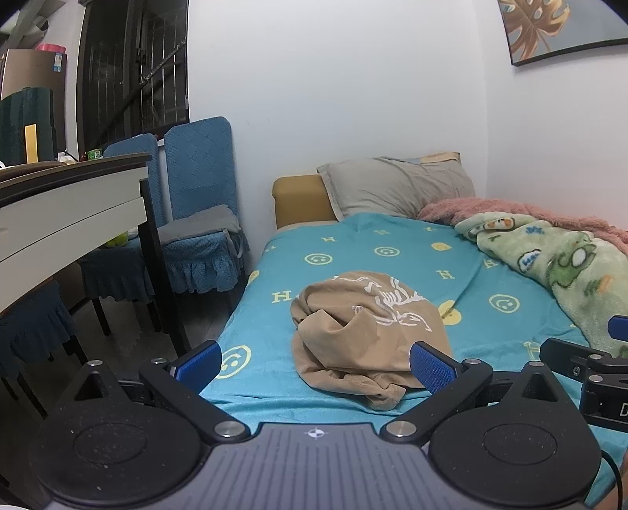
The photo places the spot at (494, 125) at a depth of 1.137 m.
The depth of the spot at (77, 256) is 0.455 m.
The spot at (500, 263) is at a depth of 0.717 m.
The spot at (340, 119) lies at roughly 1.226 m from the camera.
